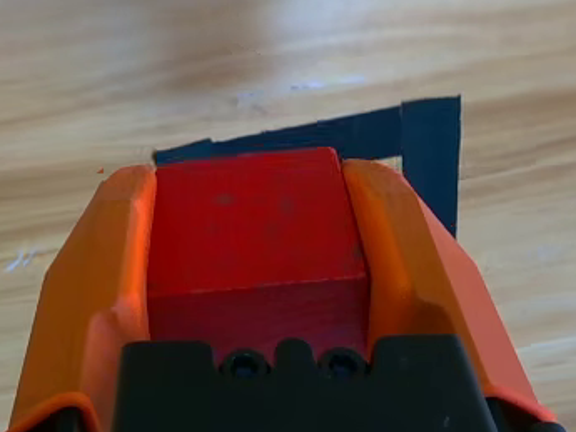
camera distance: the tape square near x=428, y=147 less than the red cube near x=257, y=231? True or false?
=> False
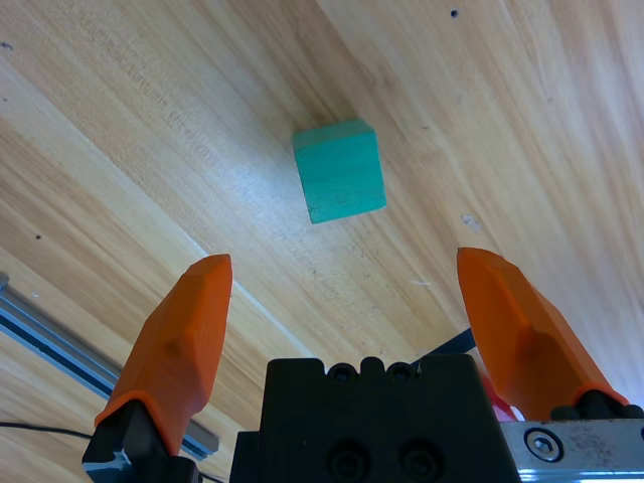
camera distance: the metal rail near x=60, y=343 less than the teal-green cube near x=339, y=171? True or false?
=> False
